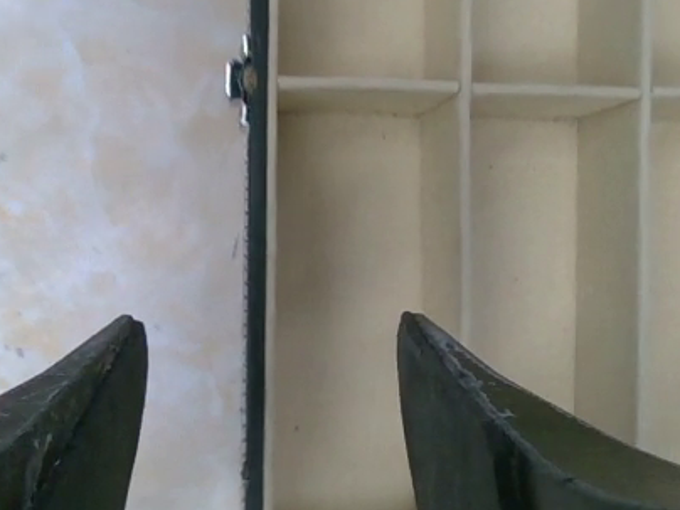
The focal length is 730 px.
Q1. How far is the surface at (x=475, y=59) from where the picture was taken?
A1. 26.8 centimeters.

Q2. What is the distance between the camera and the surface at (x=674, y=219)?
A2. 26.9 centimeters.

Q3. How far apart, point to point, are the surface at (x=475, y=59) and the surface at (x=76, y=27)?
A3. 14.5 centimeters.

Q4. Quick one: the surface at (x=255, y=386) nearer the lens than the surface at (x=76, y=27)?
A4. Yes.

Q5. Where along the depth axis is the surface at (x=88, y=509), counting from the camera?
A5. 10.4 centimeters.

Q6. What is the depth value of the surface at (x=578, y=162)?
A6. 26.9 centimeters.

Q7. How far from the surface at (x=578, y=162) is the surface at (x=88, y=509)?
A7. 21.7 centimeters.

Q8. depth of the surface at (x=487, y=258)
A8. 27.2 centimeters.

